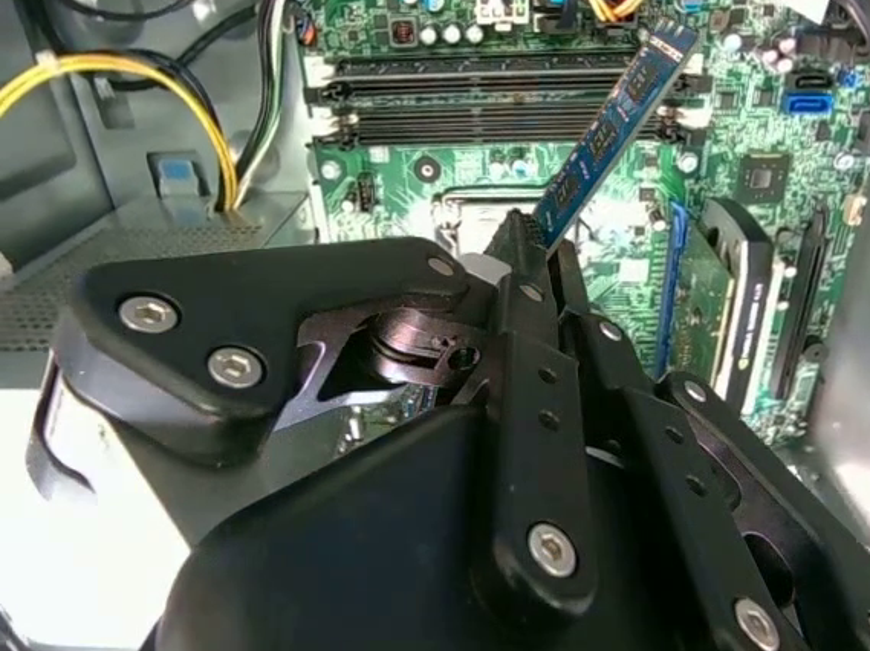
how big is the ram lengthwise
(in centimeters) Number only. 6.1
